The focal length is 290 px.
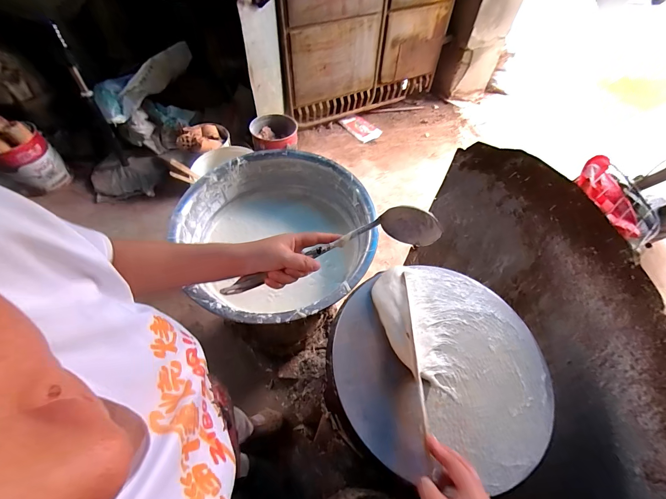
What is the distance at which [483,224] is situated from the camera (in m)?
0.877

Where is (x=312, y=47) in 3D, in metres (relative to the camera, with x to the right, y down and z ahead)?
(-0.139, -1.379, 2.011)

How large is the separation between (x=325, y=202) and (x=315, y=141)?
163.0cm

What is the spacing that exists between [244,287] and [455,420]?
38.8 cm

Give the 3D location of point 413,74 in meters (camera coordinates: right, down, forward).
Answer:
(0.661, -1.430, 2.407)

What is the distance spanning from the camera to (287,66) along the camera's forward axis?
6.812 feet

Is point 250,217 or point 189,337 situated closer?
point 189,337

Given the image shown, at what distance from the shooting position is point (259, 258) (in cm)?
40.6

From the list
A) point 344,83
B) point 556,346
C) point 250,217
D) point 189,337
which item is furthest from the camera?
point 344,83

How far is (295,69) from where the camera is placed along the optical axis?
2107 mm

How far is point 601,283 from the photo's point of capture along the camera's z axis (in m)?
0.590

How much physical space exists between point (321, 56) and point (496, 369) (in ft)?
7.308

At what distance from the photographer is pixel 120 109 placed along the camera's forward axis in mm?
2111

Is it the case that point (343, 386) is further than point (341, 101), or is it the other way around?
point (341, 101)

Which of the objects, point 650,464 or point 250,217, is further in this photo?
point 250,217

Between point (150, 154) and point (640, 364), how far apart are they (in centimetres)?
288.2

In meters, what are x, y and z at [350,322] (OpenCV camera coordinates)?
(0.032, 0.137, 0.550)

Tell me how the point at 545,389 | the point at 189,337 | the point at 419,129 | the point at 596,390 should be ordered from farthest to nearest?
the point at 419,129 → the point at 596,390 → the point at 545,389 → the point at 189,337

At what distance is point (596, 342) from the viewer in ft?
1.949

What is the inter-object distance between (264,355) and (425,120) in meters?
2.349

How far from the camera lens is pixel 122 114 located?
2055 millimetres

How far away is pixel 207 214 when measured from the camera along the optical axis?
3.086ft

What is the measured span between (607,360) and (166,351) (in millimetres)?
757
